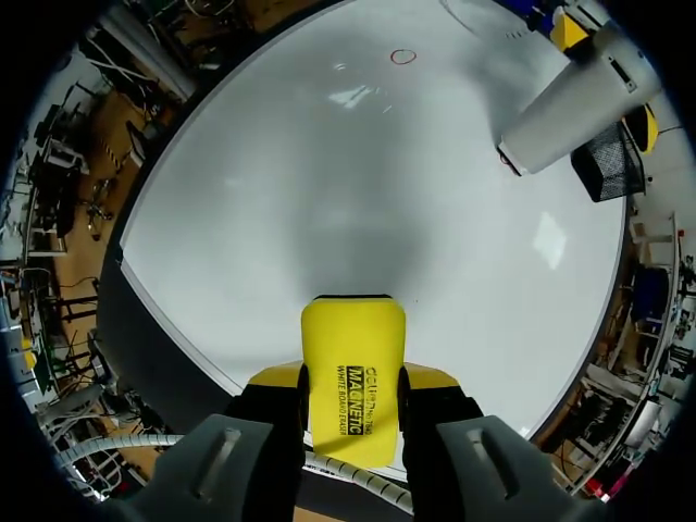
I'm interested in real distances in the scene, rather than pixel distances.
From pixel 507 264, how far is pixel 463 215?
6.1 centimetres

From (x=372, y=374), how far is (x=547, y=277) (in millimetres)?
208

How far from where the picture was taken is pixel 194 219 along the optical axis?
171 mm

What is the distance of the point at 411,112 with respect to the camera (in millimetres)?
169

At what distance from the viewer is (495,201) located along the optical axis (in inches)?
6.70

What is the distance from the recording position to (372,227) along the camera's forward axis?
171 mm

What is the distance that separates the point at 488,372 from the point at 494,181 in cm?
17.8

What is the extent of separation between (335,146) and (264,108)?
0.088 m

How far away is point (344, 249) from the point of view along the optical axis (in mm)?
171

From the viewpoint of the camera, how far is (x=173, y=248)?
172 millimetres

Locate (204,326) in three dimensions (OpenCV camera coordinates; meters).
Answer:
(-0.136, 0.055, 0.173)

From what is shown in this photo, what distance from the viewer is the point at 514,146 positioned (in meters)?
0.153

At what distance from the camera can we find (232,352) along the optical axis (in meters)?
0.173

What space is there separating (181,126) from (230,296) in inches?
8.19

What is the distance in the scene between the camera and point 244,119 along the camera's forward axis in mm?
170

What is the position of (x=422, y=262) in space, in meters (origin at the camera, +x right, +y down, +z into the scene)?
(0.053, -0.003, 0.171)

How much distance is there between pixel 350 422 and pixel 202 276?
16.8cm

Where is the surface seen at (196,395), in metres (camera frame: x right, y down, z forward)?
(-0.172, 0.141, 0.177)
